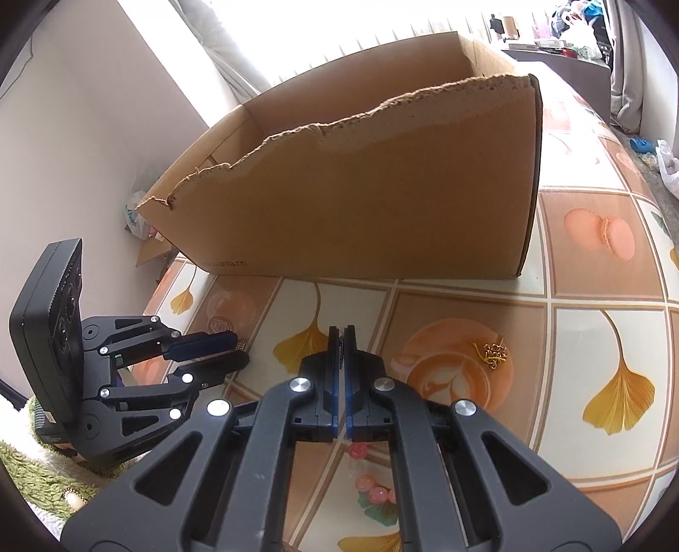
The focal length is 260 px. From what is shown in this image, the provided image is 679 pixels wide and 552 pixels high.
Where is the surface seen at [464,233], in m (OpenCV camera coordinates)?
(0.059, -0.019, 0.116)

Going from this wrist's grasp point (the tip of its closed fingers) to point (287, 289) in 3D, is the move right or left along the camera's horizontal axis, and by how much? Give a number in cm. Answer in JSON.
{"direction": "left", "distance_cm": 4.6}

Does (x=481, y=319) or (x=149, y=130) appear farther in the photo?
(x=149, y=130)

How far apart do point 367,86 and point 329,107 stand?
0.054 m

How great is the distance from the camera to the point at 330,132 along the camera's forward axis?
0.089 meters

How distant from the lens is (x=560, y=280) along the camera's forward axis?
0.116 meters

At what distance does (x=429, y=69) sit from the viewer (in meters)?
0.202

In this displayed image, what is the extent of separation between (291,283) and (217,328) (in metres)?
0.088

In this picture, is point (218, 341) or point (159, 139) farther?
point (159, 139)

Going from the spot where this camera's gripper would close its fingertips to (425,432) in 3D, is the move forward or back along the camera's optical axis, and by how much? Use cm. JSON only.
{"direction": "back", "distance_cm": 7.1}

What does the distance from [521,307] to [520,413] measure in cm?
5.9

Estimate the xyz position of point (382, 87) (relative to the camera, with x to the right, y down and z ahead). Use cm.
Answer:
(4.4, -20.4, 23.4)

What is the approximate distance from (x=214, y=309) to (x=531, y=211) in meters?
0.267

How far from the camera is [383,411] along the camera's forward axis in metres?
0.073

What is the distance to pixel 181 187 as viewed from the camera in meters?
0.139

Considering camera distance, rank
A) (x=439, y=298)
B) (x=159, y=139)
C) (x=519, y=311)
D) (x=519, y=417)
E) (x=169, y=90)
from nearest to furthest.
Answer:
(x=519, y=417) < (x=519, y=311) < (x=439, y=298) < (x=169, y=90) < (x=159, y=139)

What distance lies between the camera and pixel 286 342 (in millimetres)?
179

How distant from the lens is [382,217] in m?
0.123

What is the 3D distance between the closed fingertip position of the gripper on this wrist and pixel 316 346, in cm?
4.4

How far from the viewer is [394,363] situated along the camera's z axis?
139 millimetres

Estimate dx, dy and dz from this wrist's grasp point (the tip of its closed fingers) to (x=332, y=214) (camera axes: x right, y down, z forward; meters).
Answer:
(-0.006, -0.066, 0.002)

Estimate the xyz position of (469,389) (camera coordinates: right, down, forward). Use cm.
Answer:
(6.4, 6.0, 11.2)

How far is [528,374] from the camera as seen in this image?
0.332ft

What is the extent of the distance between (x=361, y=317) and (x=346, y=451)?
3.29 inches

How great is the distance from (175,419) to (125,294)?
1215 millimetres

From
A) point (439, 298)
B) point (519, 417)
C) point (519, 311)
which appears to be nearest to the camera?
point (519, 417)
